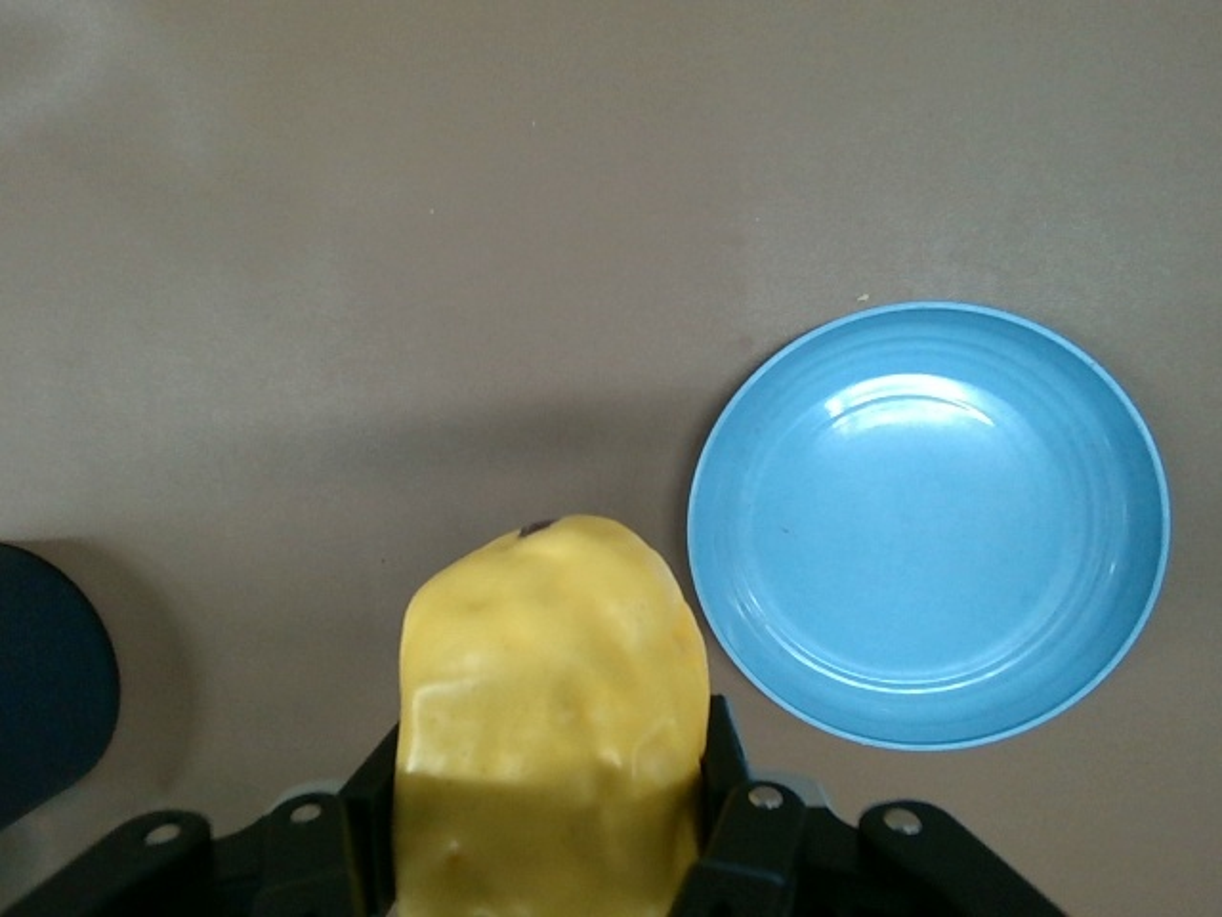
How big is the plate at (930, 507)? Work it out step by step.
Physical span ≈ 19.6 cm
Opposite edges: (688, 525), (1169, 525)
Apparent span = 1169 - 688 = 481 px
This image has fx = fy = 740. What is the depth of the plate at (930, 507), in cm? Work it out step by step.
Depth = focal length * physical span / apparent span = 740 * 19.6 / 481 = 30.2 cm
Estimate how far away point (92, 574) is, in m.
0.42
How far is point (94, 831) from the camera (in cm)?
44.5
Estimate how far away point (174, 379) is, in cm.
39.6
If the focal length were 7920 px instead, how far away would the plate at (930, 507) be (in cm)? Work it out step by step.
Depth = focal length * physical span / apparent span = 7920 * 19.6 / 481 = 322.7 cm
